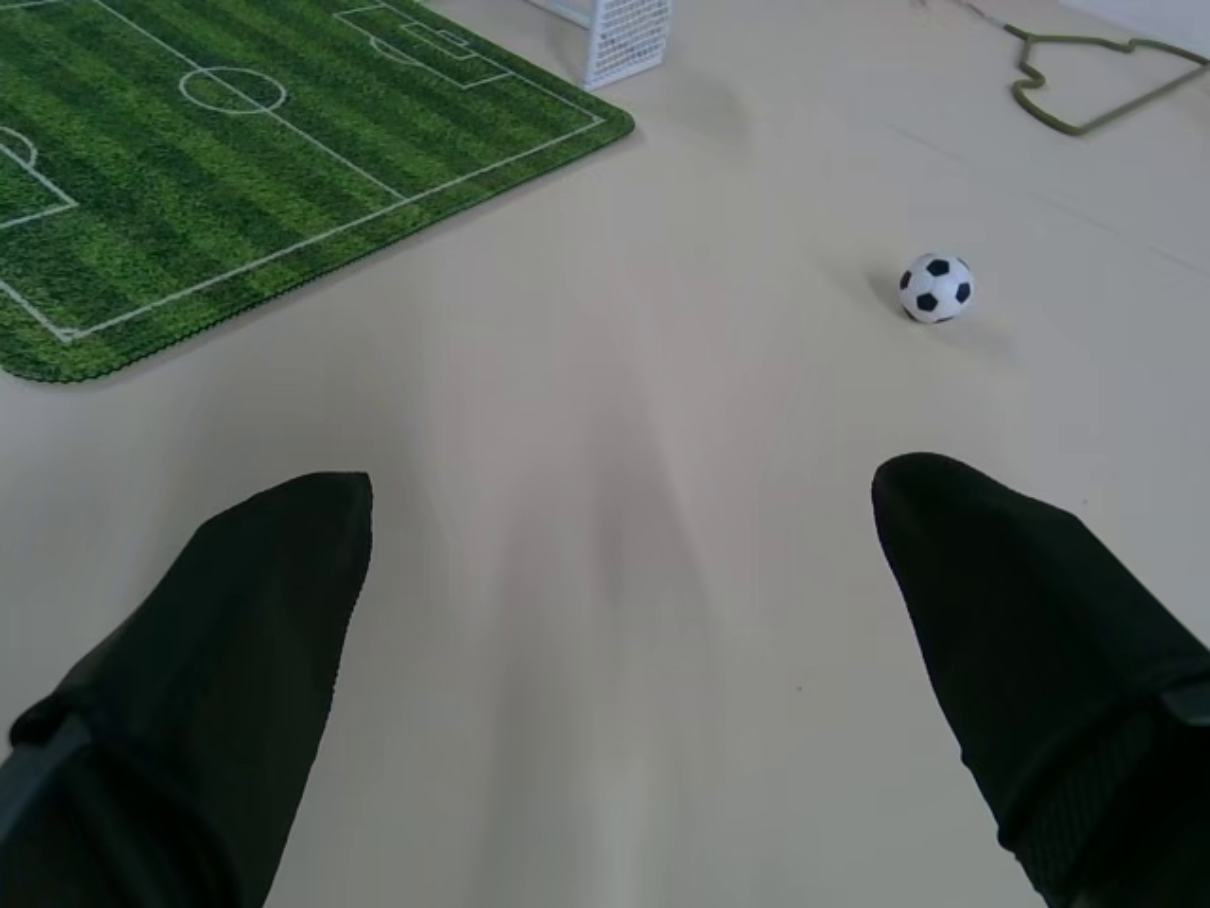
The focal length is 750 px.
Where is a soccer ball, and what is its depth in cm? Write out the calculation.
Position in the image: (934, 290)
Edge pixels: (898, 288), (974, 288)
Apparent span = 974 - 898 = 76 px
Real span ≈ 2.5 cm
Depth = focal length × real span / apparent span = 750 × 2.5 / 76 = 24.7 cm
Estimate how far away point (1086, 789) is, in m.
0.063
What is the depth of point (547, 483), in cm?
18.0
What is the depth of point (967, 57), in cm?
46.9
